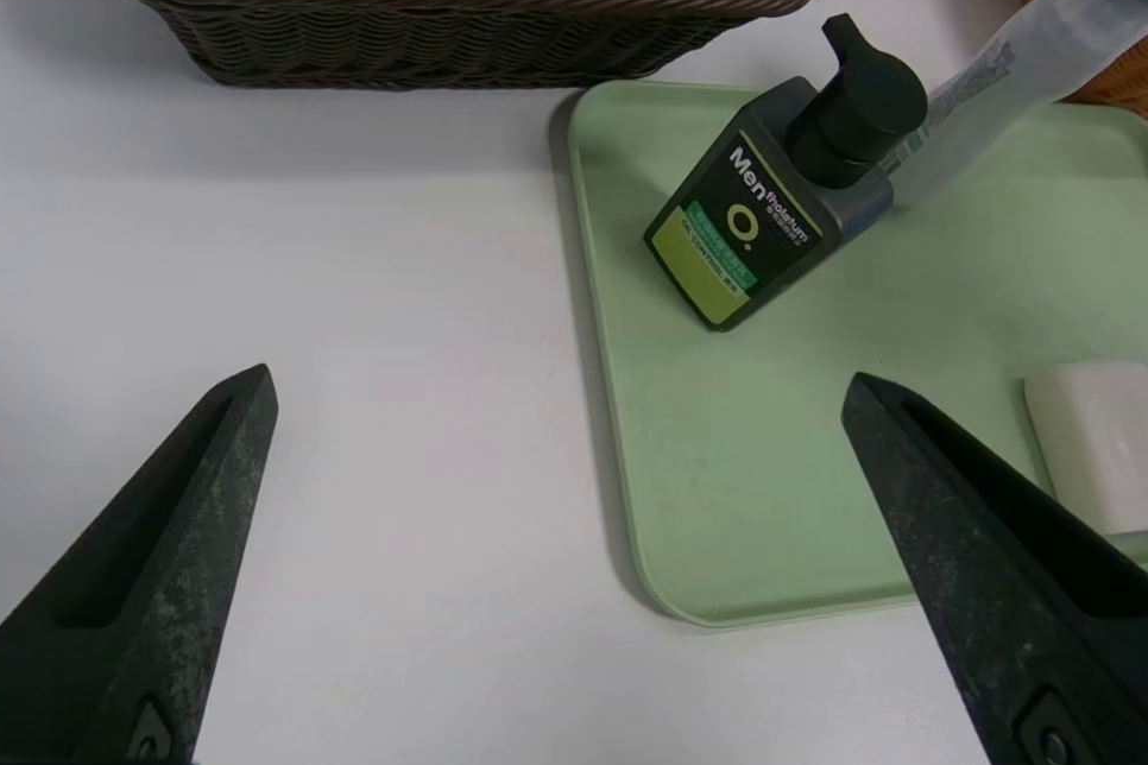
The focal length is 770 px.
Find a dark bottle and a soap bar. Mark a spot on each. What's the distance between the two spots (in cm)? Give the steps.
Dark bottle: at (783, 193), depth ≈ 28.3 cm
Soap bar: at (1111, 448), depth ≈ 36.4 cm
Offset across the image ≈ 21.3 cm
Depth offset = 36.4 - 28.3 = 8.1 cm
Distance = √(offset across the image² + depth offset²) = √(21.3² + 8.1²) = 22.8 cm
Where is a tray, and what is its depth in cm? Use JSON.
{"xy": [1032, 276], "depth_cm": 42.1}
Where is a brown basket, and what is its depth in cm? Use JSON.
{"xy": [271, 35], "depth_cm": 30.8}
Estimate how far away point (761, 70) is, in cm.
42.6
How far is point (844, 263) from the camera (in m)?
0.397
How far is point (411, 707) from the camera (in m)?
0.292
